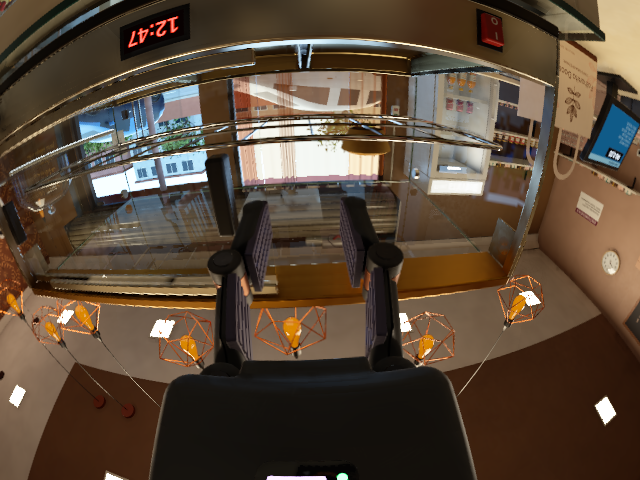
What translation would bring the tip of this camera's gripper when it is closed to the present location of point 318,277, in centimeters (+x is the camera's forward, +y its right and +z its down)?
(12.8, 0.6, 4.2)

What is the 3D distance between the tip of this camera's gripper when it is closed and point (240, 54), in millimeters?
124

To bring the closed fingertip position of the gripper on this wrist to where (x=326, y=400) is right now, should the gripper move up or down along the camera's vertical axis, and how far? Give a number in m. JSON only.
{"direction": "down", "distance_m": 0.037}

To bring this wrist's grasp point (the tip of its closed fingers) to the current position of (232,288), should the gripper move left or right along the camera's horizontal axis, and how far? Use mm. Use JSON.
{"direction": "left", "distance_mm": 24}

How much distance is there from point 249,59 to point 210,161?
73mm

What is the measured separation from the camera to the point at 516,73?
0.475ft

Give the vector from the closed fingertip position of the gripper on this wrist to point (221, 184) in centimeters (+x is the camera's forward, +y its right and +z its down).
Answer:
(3.1, -5.8, -3.3)

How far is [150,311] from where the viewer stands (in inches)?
92.25

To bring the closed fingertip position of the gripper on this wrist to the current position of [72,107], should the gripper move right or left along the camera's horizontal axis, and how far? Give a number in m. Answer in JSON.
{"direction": "left", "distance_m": 0.199}

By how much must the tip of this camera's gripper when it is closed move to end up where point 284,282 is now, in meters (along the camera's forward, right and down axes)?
(0.122, -0.028, 0.046)

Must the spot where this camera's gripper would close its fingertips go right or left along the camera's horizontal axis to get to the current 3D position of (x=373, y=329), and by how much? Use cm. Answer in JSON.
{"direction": "right", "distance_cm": 2.4}

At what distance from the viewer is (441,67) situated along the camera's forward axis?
1.005 ft

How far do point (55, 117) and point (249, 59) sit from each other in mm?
189

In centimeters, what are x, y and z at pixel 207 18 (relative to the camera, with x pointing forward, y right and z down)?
(11.7, -7.2, -14.2)

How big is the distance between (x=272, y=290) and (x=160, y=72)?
20.4 cm

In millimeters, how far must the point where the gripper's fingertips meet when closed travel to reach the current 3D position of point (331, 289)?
125

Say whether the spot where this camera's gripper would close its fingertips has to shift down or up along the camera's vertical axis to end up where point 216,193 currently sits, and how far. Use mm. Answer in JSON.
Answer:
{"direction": "up", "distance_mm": 28}

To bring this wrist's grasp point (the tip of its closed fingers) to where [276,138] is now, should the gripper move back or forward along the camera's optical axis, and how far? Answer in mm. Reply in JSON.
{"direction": "forward", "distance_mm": 83}

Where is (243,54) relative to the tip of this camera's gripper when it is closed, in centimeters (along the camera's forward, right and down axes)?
(0.1, -4.2, -11.6)

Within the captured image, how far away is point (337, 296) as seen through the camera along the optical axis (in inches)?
9.50
